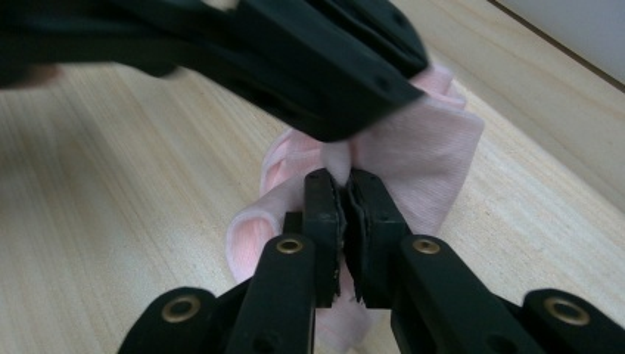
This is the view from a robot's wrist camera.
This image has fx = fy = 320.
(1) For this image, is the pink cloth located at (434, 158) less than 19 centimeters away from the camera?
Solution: Yes.
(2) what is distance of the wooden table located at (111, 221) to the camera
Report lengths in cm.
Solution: About 13.7 centimeters.
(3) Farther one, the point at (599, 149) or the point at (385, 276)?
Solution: The point at (599, 149).
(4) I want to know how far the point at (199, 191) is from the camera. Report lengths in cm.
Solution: About 13.7 centimeters.
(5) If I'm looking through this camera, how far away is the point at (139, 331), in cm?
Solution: About 5.0 centimeters.
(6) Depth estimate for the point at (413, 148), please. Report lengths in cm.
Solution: About 8.6 centimeters.
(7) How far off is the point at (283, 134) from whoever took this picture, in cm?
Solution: About 13.9 centimeters.
